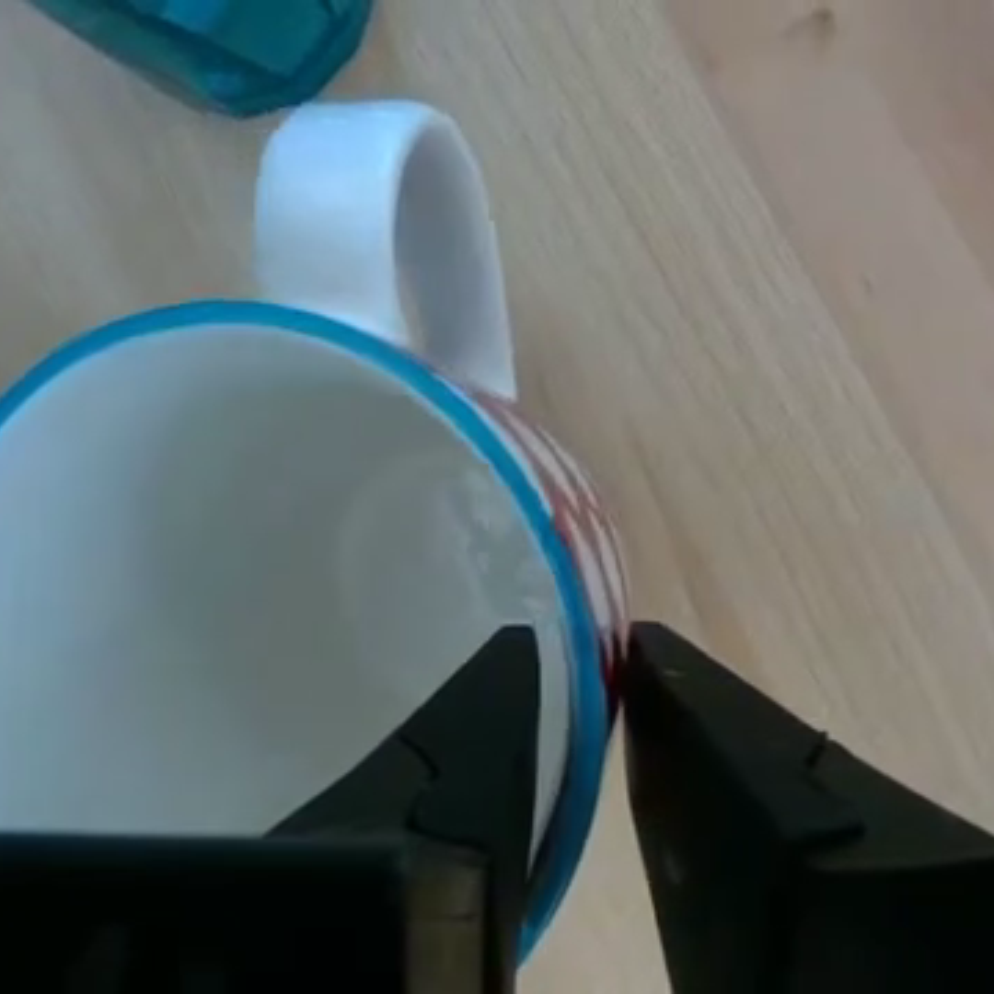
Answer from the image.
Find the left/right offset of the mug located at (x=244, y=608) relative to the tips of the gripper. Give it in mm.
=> 52 to the left
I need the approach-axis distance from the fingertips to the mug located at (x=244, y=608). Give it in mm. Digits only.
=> 37
